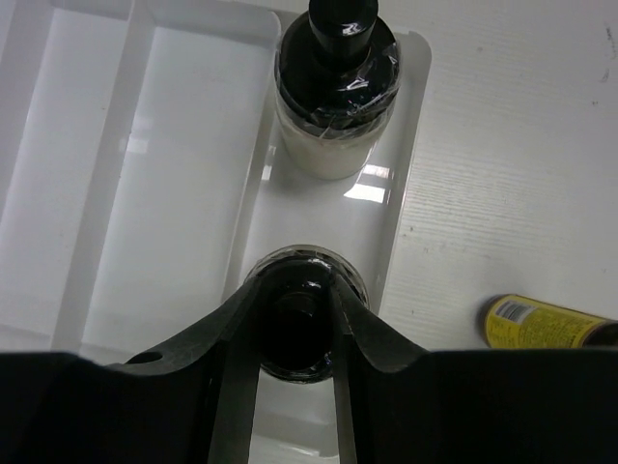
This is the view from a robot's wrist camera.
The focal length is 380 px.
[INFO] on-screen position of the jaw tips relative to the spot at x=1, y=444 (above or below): Above.
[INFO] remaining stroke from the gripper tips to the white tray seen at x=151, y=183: 4.9 inches.
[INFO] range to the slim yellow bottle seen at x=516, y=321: 8.9 inches.
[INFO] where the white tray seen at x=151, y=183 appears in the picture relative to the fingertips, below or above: Above.
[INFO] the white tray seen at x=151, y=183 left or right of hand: Left.
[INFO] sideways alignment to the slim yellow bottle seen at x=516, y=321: Right 5.1 inches.
